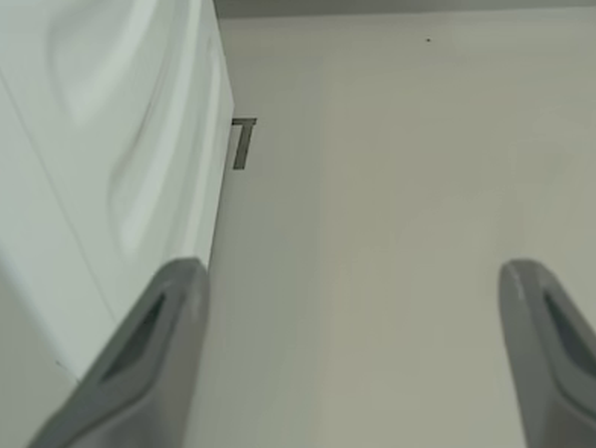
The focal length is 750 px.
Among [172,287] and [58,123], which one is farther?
[58,123]

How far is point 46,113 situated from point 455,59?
621 millimetres

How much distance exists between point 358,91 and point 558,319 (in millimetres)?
762

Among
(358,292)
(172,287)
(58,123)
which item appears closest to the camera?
(172,287)

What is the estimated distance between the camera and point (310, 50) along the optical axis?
2.996 ft

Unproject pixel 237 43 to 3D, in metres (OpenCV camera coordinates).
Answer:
(-0.081, -0.225, 0.941)

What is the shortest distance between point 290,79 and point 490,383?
45.5 centimetres

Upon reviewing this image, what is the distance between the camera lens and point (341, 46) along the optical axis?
2.993ft

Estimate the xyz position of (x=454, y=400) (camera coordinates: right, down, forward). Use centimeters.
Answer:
(11.4, 13.2, 55.0)

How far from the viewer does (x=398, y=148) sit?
0.768 meters

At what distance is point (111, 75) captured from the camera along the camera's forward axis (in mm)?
429

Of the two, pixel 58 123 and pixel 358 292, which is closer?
pixel 58 123

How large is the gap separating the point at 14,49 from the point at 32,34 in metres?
0.019

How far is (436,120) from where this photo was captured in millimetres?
795

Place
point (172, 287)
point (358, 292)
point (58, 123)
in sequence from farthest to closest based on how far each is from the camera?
point (358, 292)
point (58, 123)
point (172, 287)

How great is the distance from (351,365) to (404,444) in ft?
0.266

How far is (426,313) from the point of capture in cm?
61.3

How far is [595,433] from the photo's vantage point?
0.258 ft

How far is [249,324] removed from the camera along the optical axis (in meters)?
0.621

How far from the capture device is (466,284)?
24.83 inches

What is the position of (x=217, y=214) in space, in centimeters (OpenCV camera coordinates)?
(-8.1, -0.9, 70.9)

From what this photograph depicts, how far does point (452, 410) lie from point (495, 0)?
605 millimetres
